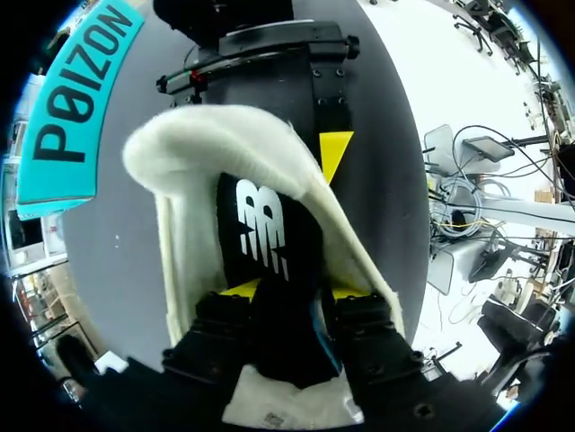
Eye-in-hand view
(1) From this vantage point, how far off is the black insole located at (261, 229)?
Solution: 11.5 centimeters
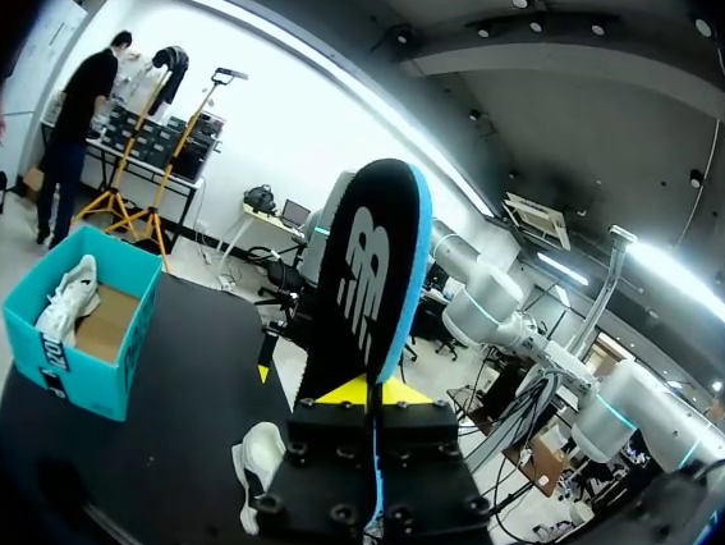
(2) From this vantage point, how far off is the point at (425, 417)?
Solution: 7.7 centimeters
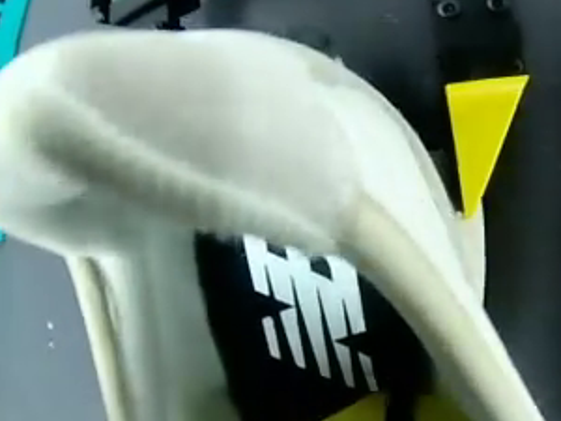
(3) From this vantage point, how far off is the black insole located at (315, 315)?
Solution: 10.4 centimeters
